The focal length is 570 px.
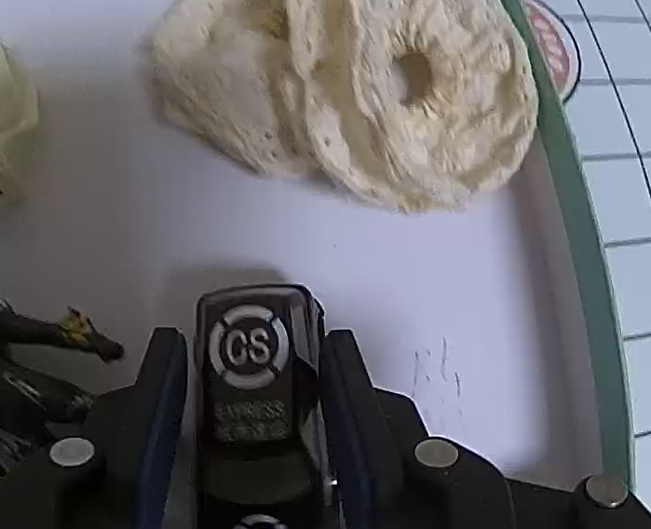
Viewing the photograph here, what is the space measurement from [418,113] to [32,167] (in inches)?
4.97

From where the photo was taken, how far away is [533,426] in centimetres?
14.6

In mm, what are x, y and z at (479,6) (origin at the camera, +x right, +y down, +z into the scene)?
(47, -73, 150)

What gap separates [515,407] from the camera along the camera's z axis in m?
0.15

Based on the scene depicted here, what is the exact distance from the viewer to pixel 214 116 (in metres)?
0.15

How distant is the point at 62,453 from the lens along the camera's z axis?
0.07 metres

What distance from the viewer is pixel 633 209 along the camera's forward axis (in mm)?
166

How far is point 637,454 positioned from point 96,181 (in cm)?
18.6

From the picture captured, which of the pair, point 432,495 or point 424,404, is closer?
point 432,495

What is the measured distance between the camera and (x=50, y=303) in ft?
0.52

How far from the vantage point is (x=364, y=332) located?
155 mm

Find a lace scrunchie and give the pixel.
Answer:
[358, 79]

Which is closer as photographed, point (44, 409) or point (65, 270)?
point (44, 409)

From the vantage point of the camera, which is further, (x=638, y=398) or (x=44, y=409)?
(x=638, y=398)

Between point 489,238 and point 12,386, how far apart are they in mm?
135

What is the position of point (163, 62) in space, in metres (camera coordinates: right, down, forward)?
(-0.049, -0.061, 0.162)

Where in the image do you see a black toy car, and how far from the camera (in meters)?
[257, 424], 0.120 meters

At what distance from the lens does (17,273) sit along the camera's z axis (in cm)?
16.0

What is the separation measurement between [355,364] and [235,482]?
0.04 meters

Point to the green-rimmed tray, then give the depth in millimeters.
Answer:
(562, 135), 141 millimeters
